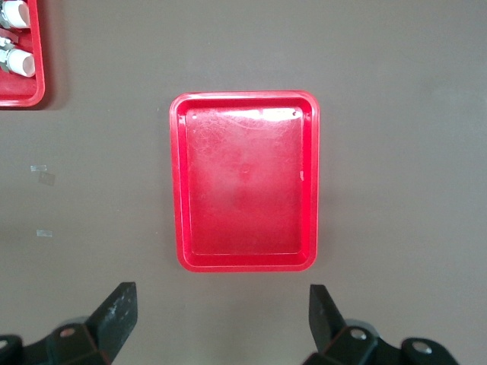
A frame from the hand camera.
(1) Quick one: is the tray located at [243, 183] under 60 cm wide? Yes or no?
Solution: yes
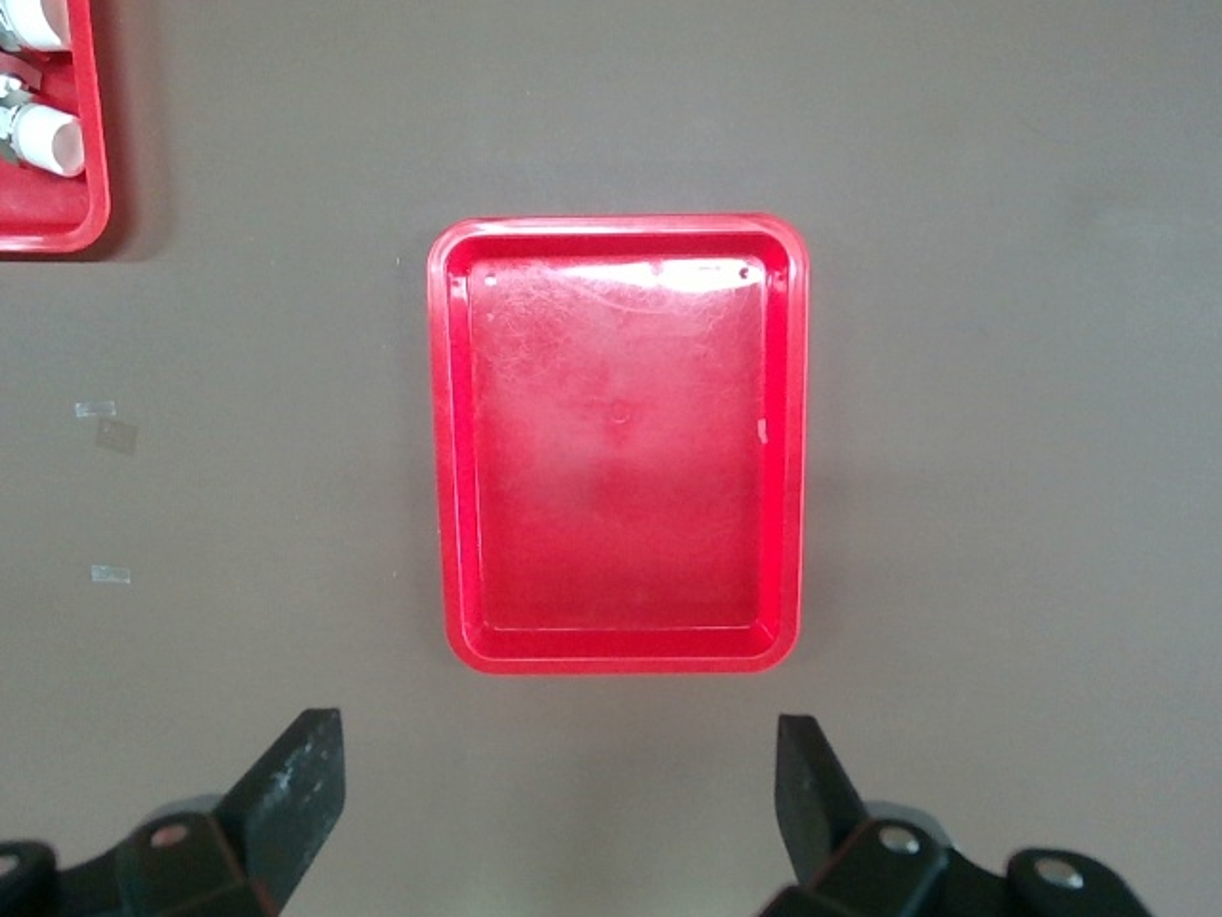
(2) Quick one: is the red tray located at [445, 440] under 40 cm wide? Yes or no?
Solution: yes
